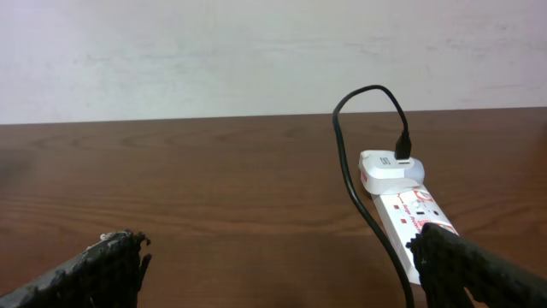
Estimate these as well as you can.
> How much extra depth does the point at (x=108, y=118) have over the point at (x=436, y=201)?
The point at (x=108, y=118) sits 30.5 cm further back.
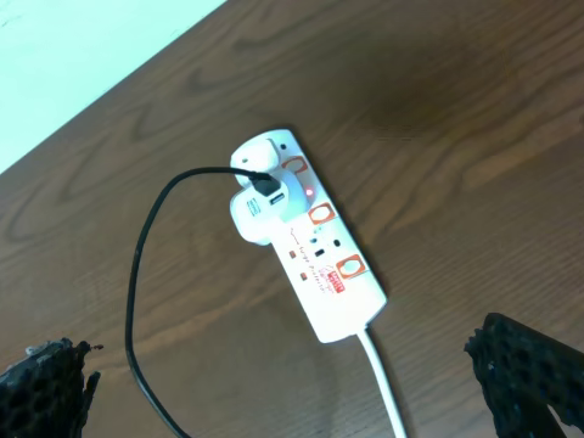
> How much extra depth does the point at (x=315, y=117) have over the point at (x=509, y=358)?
The point at (x=315, y=117) sits 32.7 cm further back.
